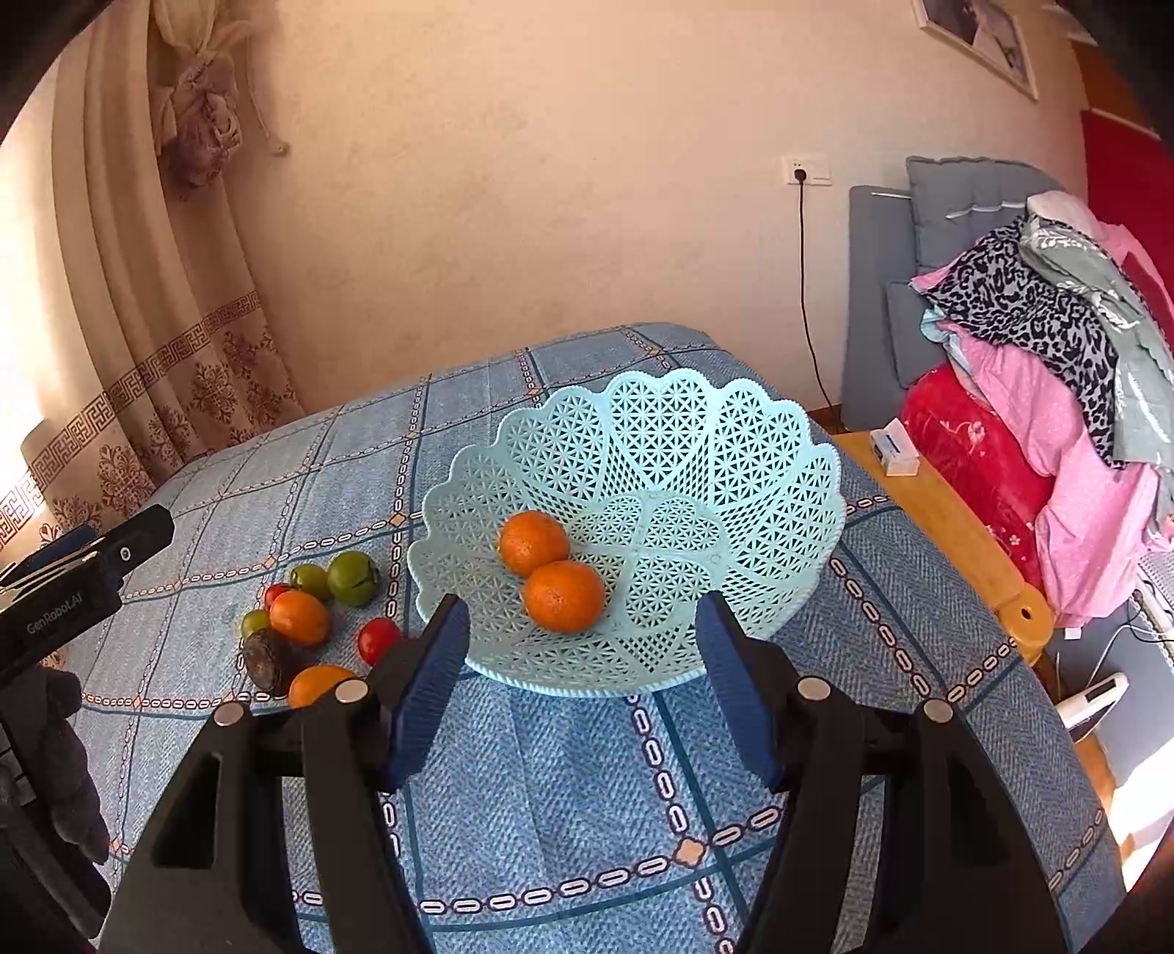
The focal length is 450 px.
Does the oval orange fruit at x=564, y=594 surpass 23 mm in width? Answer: yes
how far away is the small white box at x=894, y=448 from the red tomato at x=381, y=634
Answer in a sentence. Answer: The distance from the red tomato at x=381, y=634 to the small white box at x=894, y=448 is 1073 mm.
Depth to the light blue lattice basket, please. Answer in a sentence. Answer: From where the picture was taken, the light blue lattice basket is about 278 mm away.
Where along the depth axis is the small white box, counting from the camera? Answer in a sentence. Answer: The small white box appears at a camera distance of 869 mm.
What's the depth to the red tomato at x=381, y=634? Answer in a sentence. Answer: The red tomato at x=381, y=634 lies at roughly 215 mm from the camera.
